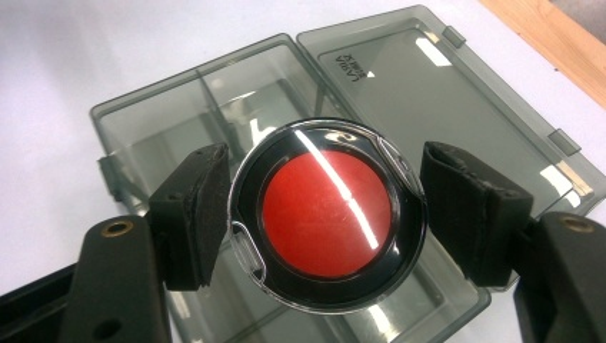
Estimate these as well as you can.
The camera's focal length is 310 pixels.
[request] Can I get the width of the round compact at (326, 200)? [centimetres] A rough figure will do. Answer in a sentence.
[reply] The breadth of the round compact at (326, 200) is about 5 cm.
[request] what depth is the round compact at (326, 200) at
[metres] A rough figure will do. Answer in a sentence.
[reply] The z-distance from the camera to the round compact at (326, 200) is 0.09 m.
